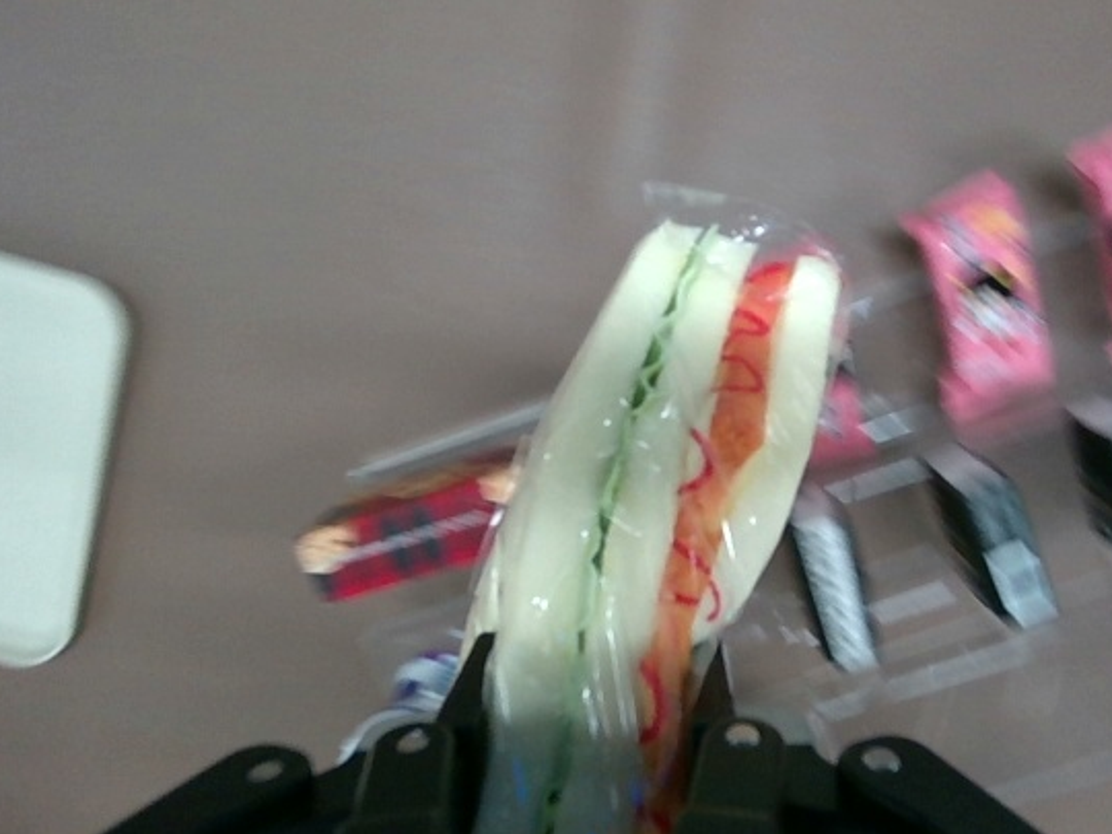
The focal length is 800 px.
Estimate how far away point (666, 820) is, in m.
0.120
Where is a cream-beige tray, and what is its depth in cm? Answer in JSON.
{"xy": [38, 456], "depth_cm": 51.6}
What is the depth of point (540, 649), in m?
0.127
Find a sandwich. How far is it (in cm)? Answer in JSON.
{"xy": [655, 497], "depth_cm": 13.9}
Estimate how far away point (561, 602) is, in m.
0.130
